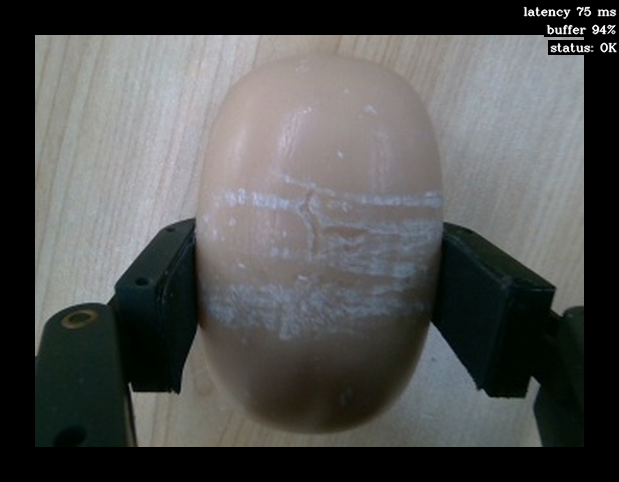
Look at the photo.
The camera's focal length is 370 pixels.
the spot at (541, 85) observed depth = 10.5cm.
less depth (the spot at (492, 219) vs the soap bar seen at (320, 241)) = The soap bar seen at (320, 241).
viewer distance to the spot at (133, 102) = 9.6cm.
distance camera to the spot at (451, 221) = 11.0cm.
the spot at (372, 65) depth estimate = 7.9cm.
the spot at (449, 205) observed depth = 10.9cm.
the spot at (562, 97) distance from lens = 10.6cm.
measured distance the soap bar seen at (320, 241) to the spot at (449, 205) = 5.5cm.
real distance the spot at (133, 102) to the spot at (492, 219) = 10.5cm.
